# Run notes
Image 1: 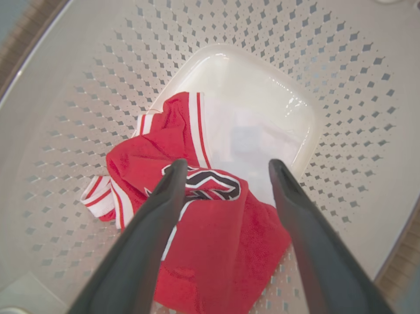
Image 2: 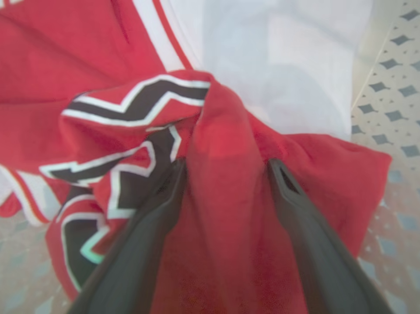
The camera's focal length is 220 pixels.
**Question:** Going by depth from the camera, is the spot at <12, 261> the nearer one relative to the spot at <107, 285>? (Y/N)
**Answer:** N

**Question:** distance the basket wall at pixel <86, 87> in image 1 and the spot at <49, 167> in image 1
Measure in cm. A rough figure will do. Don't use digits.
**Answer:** seven centimetres

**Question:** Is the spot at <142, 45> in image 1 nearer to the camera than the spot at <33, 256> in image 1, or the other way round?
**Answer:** the spot at <33, 256> in image 1

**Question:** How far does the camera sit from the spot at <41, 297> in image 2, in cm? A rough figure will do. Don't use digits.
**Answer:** ten centimetres

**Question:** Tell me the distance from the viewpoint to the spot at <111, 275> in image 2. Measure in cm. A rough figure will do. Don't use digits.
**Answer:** six centimetres

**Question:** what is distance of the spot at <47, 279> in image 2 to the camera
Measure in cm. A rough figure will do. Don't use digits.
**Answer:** eleven centimetres

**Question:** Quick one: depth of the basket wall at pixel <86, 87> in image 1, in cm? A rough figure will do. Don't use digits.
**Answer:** eighteen centimetres

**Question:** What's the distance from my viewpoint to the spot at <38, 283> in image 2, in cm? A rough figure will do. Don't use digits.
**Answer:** eleven centimetres

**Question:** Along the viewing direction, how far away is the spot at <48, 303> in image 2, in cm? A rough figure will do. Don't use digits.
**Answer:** ten centimetres

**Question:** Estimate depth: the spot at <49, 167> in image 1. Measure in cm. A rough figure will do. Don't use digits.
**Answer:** nineteen centimetres

